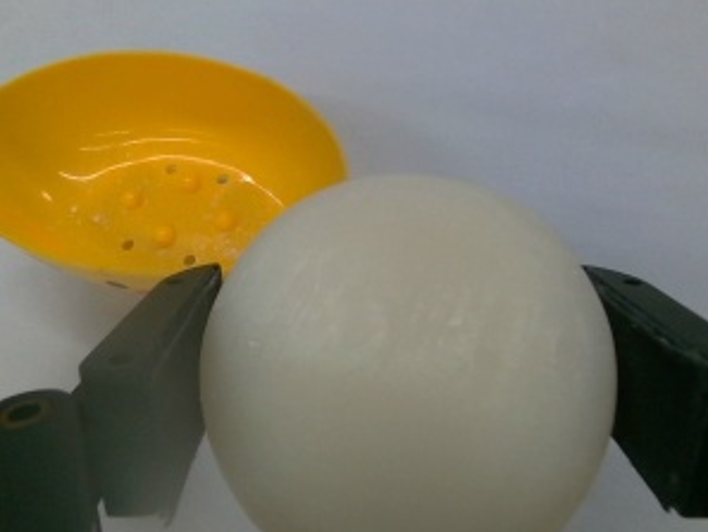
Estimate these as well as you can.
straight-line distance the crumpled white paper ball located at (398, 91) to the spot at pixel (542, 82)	Can't see any crumpled white paper ball
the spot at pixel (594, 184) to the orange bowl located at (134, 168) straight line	16.7 cm
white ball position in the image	(408, 361)
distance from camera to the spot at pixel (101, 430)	6.5 cm
